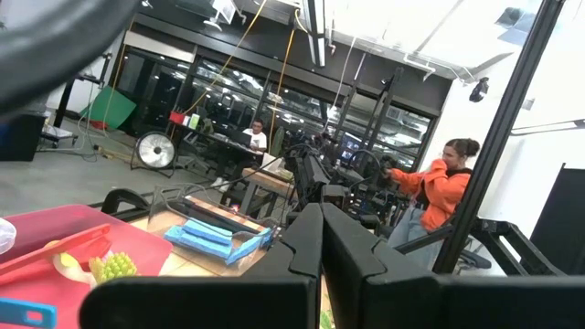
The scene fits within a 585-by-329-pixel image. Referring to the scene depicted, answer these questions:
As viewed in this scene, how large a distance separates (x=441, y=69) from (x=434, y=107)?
552 millimetres

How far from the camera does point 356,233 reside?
0.079m

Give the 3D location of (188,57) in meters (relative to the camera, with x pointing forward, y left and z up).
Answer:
(4.775, 1.713, 1.789)

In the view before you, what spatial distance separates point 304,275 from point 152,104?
541.9 cm

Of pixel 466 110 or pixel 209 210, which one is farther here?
pixel 466 110

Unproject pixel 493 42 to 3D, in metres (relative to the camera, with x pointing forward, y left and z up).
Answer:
(3.490, -2.368, 1.491)

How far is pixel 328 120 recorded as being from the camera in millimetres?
4650

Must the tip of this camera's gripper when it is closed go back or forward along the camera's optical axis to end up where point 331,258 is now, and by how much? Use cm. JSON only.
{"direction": "back", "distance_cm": 2.4}

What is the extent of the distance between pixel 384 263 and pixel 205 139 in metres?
4.521

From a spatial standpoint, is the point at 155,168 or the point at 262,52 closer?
the point at 155,168

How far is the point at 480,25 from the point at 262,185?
3148 mm

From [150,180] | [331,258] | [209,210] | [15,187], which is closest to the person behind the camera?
[331,258]

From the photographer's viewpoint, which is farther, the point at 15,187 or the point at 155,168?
the point at 155,168

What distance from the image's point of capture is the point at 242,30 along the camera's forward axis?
4.720 metres

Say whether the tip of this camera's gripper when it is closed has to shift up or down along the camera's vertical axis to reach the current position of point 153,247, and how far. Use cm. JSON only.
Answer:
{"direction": "down", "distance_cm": 10.9}

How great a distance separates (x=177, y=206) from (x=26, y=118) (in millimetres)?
3044

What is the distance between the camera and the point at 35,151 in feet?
9.839

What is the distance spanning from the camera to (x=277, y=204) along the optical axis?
3125 millimetres

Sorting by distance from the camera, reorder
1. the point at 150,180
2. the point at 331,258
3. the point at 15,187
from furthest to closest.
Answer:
the point at 150,180 > the point at 15,187 > the point at 331,258

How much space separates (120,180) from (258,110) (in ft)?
7.422

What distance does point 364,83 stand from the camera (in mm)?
4578

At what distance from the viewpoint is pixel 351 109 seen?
15.059ft

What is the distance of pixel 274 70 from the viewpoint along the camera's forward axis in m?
4.711

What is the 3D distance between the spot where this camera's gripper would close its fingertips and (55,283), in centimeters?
44.7

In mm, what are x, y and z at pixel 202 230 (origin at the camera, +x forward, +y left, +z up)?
(646, 201, -138)

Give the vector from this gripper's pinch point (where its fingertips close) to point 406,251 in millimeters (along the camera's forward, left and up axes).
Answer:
(614, -264, -188)

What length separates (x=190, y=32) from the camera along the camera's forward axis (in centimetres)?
476.4
